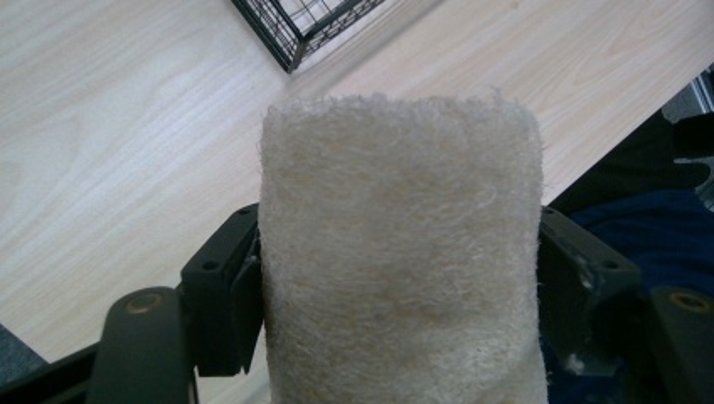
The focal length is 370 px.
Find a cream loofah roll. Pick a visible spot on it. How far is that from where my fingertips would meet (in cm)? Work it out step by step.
Where the fingertips would meet: pixel (388, 226), depth ≈ 11.4 cm
Cream loofah roll: pixel (399, 192), depth ≈ 6.2 cm
Ahead = object depth − fingertip depth = 6.2 − 11.4 = -5.2 cm
Right of the fingertips ≈ -0.2 cm
Down from the fingertips ≈ -0.9 cm
Straight-line distance = √(ahead² + right² + down²) = √((-5.2)² + (-0.2)² + (-0.9)²) = 5.3 cm
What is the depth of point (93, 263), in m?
0.229
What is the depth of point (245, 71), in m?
0.236
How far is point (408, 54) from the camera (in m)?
0.263
